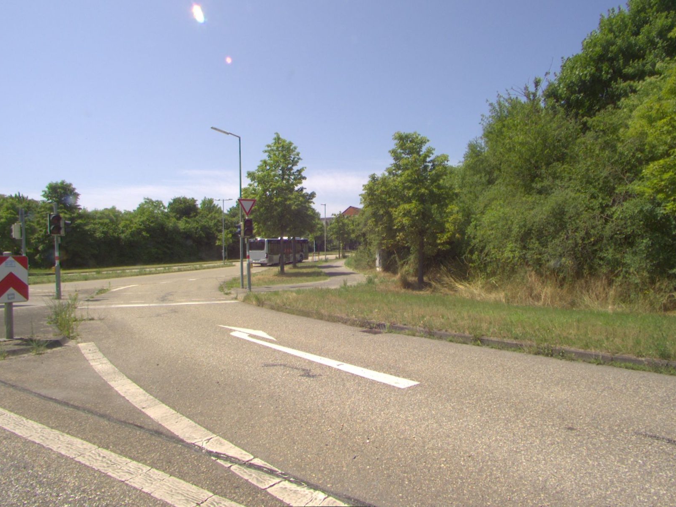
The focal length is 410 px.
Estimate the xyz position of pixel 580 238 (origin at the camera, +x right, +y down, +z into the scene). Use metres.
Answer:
(7.27, -0.42, 12.65)

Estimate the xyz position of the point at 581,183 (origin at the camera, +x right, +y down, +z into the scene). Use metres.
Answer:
(8.19, -2.26, 14.22)

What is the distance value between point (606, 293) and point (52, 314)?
1492 cm

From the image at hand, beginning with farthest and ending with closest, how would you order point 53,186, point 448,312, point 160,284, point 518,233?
1. point 53,186
2. point 160,284
3. point 518,233
4. point 448,312

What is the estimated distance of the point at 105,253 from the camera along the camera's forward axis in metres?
58.2

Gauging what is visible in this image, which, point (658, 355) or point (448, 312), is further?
point (448, 312)

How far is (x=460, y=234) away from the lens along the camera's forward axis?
17.0 metres

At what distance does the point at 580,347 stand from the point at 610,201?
912 centimetres

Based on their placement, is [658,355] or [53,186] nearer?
[658,355]

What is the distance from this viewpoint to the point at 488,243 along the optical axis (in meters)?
15.8

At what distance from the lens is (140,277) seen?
29.5 m

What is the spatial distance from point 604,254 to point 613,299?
3.14 metres

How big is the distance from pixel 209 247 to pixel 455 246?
207 ft

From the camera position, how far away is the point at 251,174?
89.0 ft

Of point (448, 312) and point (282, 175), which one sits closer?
point (448, 312)

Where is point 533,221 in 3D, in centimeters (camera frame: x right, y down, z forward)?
(663, -104, 1425)

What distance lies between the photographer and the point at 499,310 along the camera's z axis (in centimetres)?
1071

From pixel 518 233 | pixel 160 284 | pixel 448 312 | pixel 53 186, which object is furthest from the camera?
pixel 53 186

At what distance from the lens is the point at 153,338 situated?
758 cm

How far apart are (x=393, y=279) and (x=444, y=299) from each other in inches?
273

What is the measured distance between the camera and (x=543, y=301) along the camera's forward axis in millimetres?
13068

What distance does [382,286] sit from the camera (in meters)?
18.4

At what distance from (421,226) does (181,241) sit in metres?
60.2
